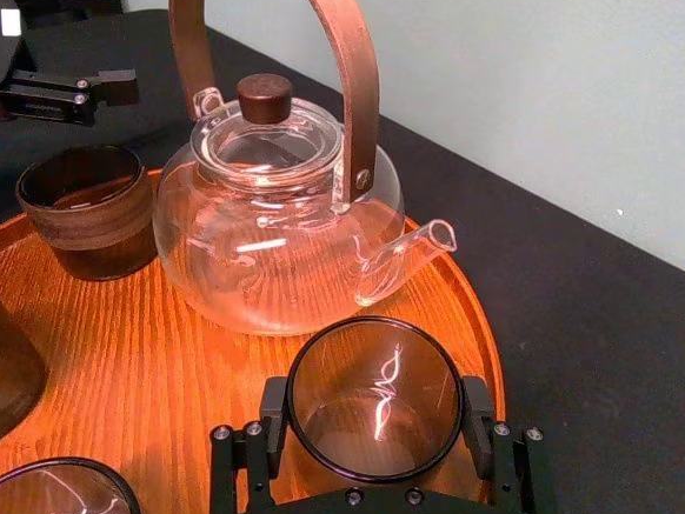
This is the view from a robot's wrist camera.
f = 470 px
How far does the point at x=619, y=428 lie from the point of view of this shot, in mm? 225 millimetres
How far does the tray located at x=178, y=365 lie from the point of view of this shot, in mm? 250 millimetres
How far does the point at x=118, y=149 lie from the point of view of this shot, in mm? 301 millimetres
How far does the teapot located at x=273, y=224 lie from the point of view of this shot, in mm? 222 millimetres
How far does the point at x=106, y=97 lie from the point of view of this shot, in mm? 258 millimetres
